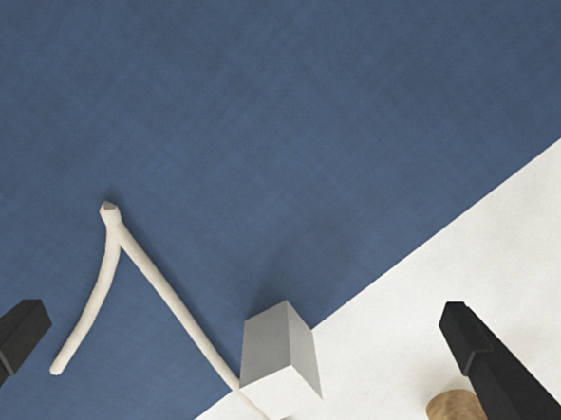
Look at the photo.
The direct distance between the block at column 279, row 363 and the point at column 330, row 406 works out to 10.9 cm.
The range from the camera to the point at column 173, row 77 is 14.0 cm.
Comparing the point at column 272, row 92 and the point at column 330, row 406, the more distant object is the point at column 330, row 406.
